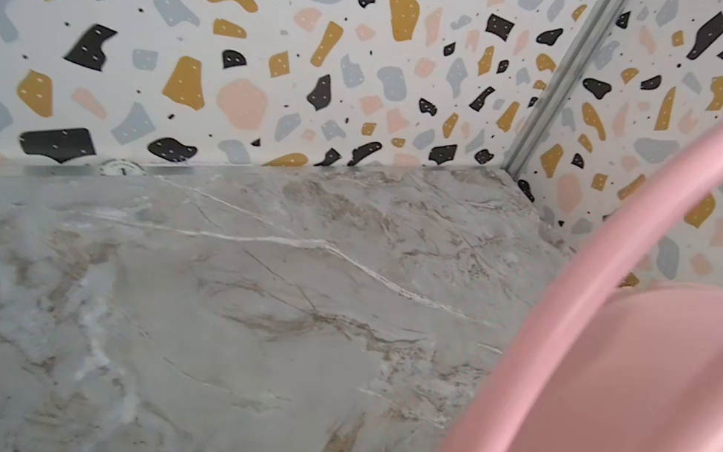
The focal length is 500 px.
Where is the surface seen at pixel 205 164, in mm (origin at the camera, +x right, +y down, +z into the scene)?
(-175, -61, 620)

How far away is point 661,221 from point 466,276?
22.30 inches

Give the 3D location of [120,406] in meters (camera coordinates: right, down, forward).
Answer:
(-0.168, 0.122, 0.369)

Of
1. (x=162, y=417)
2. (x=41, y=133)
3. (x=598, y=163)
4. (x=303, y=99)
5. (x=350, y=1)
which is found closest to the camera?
(x=162, y=417)

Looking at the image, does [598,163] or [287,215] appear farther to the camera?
[598,163]

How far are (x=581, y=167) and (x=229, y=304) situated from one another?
611 mm

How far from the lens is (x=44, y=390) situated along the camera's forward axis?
1.189ft

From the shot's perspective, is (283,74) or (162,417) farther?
(283,74)

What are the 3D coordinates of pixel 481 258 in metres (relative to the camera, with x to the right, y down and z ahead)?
(0.161, 0.043, 0.643)

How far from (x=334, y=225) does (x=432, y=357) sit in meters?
0.186

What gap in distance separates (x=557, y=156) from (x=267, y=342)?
1.995ft

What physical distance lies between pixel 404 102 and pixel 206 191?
29.2 centimetres

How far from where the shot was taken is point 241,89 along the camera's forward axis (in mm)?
582

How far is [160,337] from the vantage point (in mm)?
418

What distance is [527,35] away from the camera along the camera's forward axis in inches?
28.48

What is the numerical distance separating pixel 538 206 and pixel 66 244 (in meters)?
0.701

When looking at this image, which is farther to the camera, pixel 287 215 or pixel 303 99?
pixel 303 99

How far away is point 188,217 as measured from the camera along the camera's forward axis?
522mm

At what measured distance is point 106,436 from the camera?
351mm

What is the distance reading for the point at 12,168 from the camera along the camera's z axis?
1.676 feet

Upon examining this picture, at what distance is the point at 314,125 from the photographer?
65.7 centimetres

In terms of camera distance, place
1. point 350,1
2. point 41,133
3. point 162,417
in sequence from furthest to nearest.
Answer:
point 350,1 > point 41,133 > point 162,417

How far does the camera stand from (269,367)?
1.406ft
